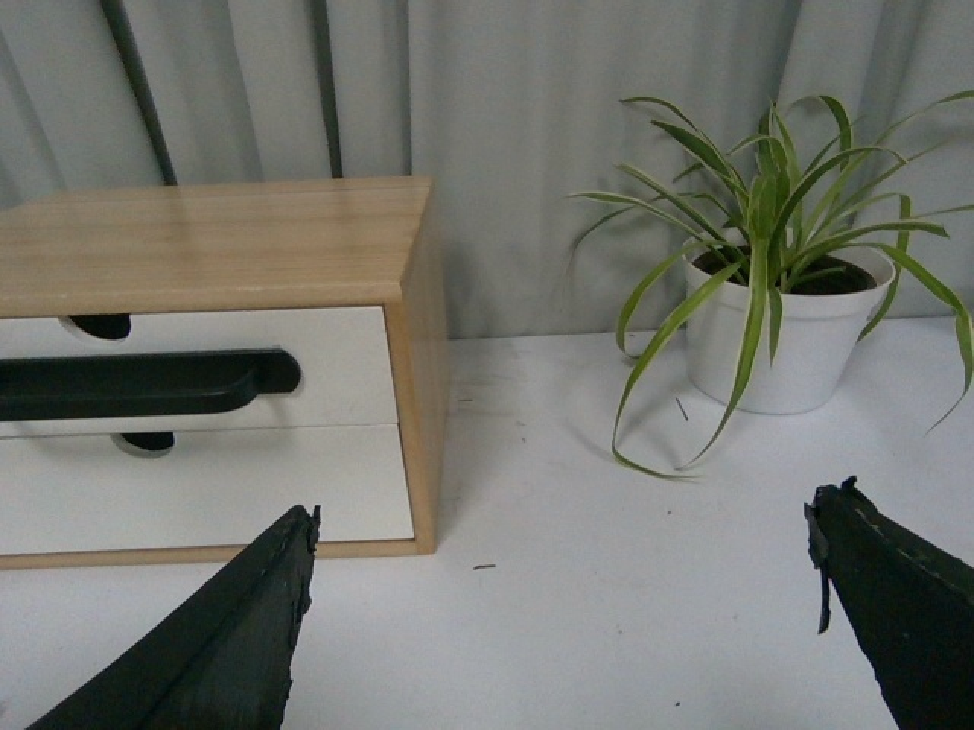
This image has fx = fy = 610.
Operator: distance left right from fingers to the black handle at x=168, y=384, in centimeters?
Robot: 18.2 cm left
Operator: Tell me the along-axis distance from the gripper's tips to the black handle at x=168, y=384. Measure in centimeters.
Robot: 20.4 cm
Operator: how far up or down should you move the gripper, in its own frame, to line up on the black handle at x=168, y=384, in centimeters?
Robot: 10.0 cm down
